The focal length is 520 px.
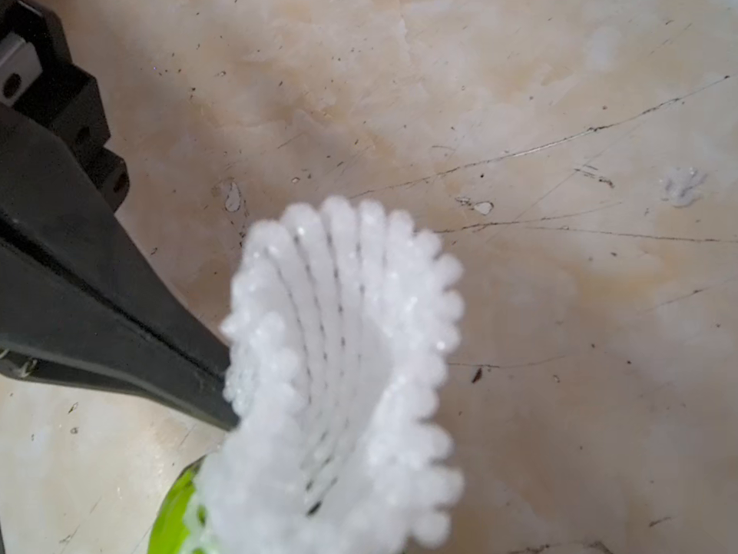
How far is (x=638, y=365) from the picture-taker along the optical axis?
0.198m

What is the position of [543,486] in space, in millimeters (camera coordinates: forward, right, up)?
(184, 57, -67)

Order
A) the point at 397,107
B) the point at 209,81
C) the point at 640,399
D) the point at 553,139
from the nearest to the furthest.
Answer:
the point at 640,399 → the point at 553,139 → the point at 397,107 → the point at 209,81

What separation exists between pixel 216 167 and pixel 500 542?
20.3 centimetres

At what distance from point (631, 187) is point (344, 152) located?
0.122 meters

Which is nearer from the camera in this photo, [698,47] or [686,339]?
[686,339]

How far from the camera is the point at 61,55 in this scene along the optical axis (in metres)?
0.128

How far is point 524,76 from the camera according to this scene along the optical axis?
0.851ft

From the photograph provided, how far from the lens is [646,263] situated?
0.699 ft

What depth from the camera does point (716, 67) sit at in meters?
0.246

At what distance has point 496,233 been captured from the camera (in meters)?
0.227

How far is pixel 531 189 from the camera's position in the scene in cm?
23.3

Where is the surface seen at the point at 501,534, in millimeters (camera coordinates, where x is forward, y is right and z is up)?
(180, 43, -81)

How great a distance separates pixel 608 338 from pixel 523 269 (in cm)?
3.8

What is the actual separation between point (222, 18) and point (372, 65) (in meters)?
0.108

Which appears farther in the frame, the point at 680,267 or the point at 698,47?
the point at 698,47

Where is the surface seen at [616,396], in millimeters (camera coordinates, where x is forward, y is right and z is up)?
(194, 84, -39)

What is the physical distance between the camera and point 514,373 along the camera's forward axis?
0.202 m

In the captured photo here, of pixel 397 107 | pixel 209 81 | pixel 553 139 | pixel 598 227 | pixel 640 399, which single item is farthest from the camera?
pixel 209 81

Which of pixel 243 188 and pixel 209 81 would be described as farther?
pixel 209 81

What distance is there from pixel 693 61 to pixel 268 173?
7.54 inches

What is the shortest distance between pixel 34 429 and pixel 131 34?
238mm

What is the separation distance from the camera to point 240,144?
0.268 meters
